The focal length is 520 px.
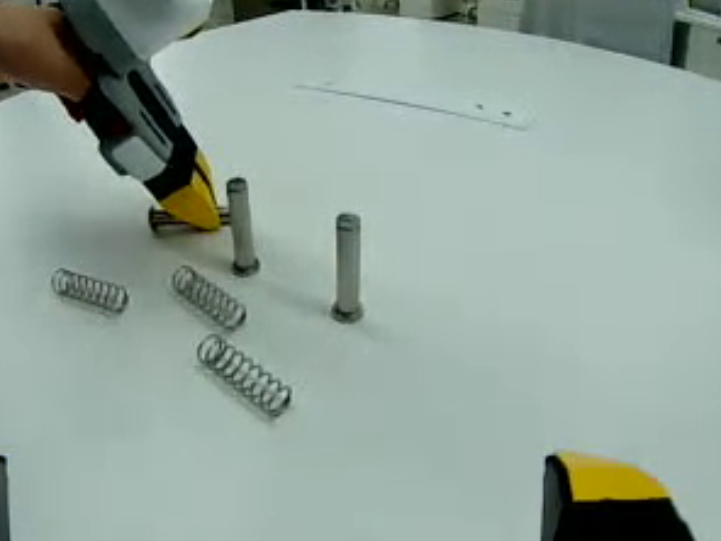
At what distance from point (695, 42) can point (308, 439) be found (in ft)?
8.661

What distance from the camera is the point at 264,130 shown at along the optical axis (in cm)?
50.0

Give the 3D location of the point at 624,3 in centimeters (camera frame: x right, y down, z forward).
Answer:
(73.2, -66.7, 109.2)

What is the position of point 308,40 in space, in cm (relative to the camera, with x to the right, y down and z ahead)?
(-8.7, -42.1, 86.7)

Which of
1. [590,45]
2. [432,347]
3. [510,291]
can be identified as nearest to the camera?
[432,347]

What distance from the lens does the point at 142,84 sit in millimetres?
288

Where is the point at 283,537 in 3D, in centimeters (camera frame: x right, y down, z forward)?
(-2.5, 10.1, 17.3)

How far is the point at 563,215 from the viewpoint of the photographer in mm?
368

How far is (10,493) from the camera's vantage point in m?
0.167

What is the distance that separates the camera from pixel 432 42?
86.1 cm

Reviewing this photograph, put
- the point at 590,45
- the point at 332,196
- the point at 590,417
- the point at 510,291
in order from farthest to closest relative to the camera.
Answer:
the point at 590,45
the point at 332,196
the point at 510,291
the point at 590,417

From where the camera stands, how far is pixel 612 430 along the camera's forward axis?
0.699ft

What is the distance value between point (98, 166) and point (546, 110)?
0.503 m

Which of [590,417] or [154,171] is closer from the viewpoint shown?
[590,417]

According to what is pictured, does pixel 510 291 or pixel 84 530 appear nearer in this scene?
pixel 84 530

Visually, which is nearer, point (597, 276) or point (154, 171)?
point (154, 171)

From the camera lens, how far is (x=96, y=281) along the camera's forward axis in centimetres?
27.5

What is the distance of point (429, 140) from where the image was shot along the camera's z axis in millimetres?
479

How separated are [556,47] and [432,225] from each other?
0.751 meters

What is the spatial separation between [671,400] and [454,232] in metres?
0.184

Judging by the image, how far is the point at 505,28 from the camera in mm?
2467

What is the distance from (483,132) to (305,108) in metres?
0.200

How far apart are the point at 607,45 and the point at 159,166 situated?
1.283 m
